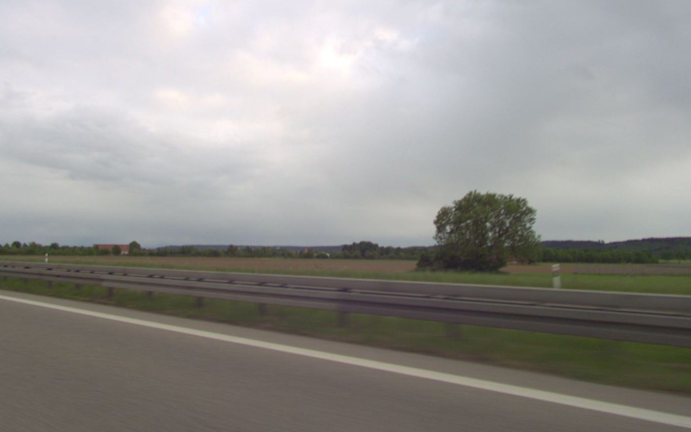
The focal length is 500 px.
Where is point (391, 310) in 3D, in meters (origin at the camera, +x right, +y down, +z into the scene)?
(0.68, 1.38, 7.59)

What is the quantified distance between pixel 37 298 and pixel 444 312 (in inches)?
474

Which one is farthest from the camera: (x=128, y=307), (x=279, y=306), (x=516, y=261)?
(x=516, y=261)

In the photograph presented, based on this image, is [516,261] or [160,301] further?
[516,261]

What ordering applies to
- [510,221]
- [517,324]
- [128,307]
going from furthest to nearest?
[510,221] > [128,307] > [517,324]

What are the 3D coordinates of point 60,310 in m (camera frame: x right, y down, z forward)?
(-6.52, 2.10, 10.91)

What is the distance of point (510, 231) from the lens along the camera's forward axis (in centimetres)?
7577

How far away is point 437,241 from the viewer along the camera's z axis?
8065cm

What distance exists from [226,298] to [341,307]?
286 centimetres

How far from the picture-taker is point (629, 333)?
5790mm

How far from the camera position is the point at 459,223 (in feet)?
257

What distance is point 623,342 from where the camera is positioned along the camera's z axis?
698cm

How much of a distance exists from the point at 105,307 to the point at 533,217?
7377cm

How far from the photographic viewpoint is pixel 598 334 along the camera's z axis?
5.97 meters

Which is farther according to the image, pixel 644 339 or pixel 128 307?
pixel 128 307

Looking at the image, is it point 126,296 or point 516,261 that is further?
point 516,261

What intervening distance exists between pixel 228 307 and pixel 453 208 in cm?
7086

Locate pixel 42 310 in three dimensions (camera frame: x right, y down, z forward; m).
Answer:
(-7.00, 2.11, 10.96)

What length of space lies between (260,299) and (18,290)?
10.8 m

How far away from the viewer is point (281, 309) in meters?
10.6

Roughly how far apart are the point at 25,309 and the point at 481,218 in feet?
220

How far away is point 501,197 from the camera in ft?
270

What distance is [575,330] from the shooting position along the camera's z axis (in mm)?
6108
